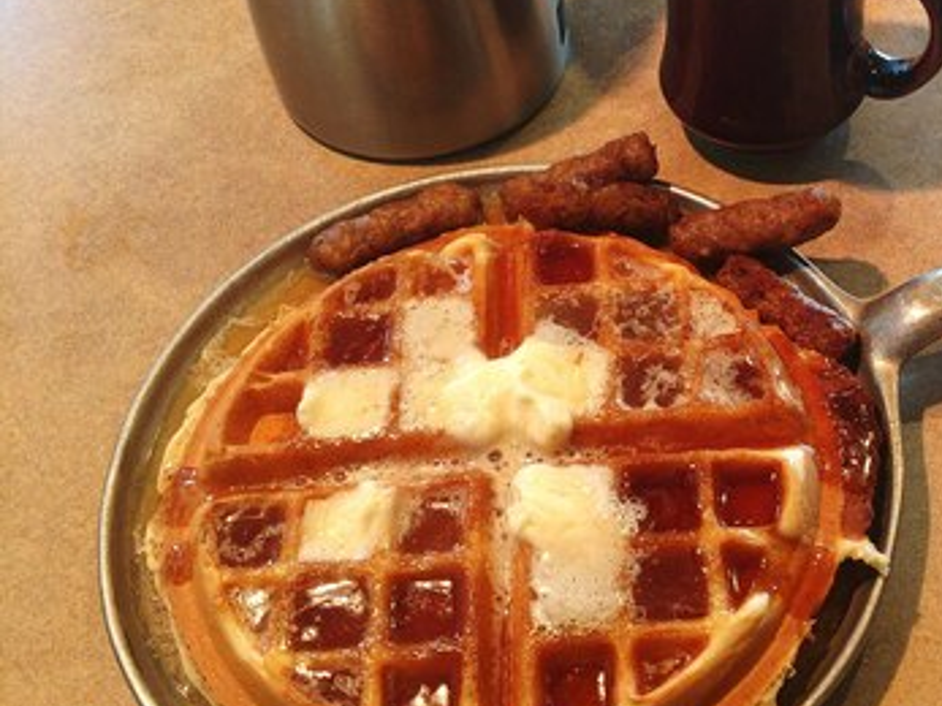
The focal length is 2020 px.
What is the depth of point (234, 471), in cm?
57.9
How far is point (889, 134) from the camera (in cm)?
70.8
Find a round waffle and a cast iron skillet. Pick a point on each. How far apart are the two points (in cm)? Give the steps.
Round waffle: pixel (506, 528), depth ~ 56.1 cm
Cast iron skillet: pixel (826, 647), depth ~ 55.1 cm
Offset in the image plane ~ 9.4 cm
Depth offset = 56.1 - 55.1 = 1.0 cm
Straight-line distance = sqrt(offset in the image plane**2 + depth offset**2) = sqrt(9.4**2 + 1.0**2) = 9.5 cm
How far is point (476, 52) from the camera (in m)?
0.677
